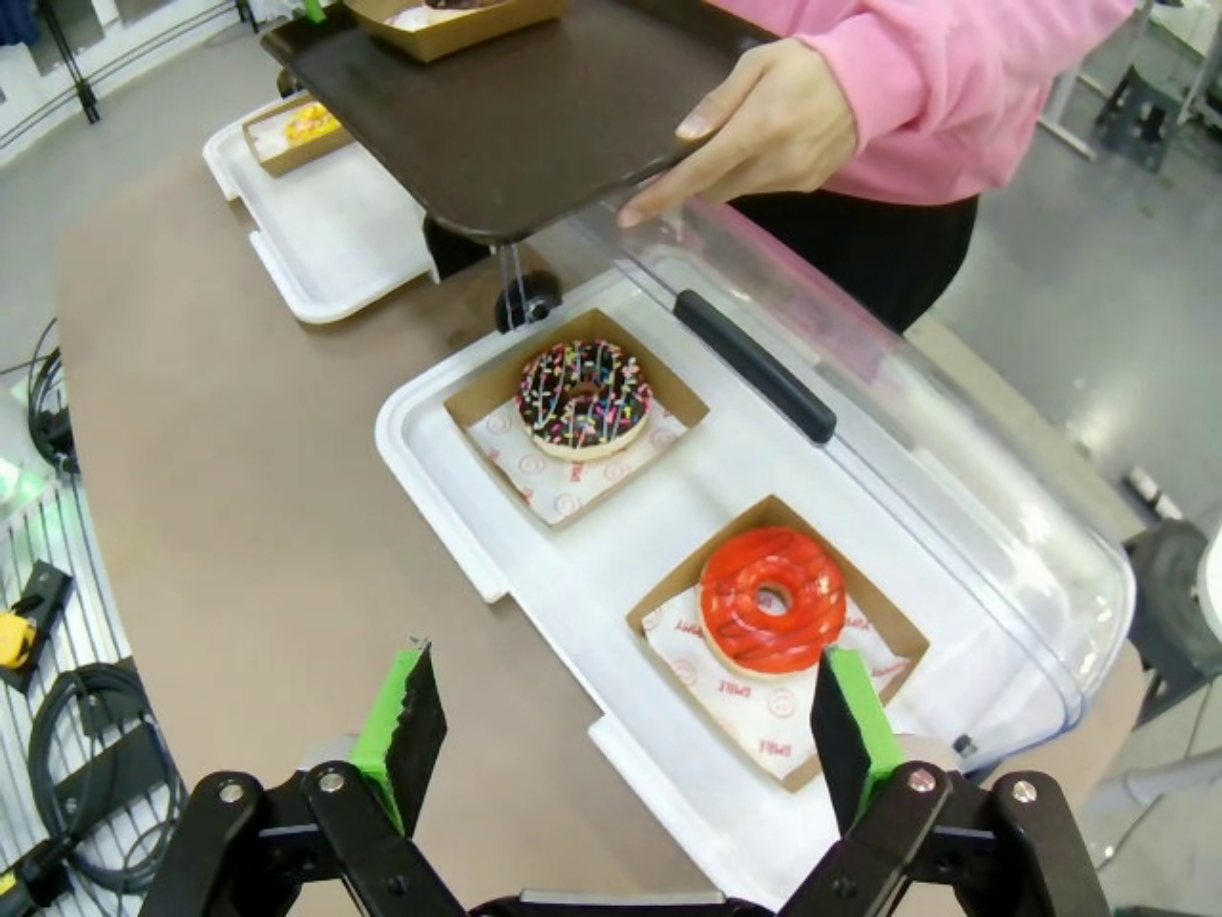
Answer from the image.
### Which is it for the cardboard box at (x=905, y=640) to reach the white tray at (x=337, y=239): farther from the camera, or closer to it?
farther

### To get to the white tray at (x=337, y=239) in this view, which way must the cardboard box at (x=905, y=640) slide, left or right?
left

### Horizontally in the photo, is the path from the sprinkled donut at (x=583, y=392) to the cardboard box at (x=905, y=640) to the right or to the left?
right

### Camera-relative depth: does the white tray at (x=337, y=239) move closer or farther to get to the red glazed donut at (x=783, y=562)?
closer

### Answer right or left: where is the sprinkled donut at (x=583, y=392) relative to the red glazed donut at (x=783, y=562) in the photo?
left

### The cardboard box at (x=905, y=640) remains still. In the picture, must the sprinkled donut at (x=583, y=392) travel down or up to get to it?
down

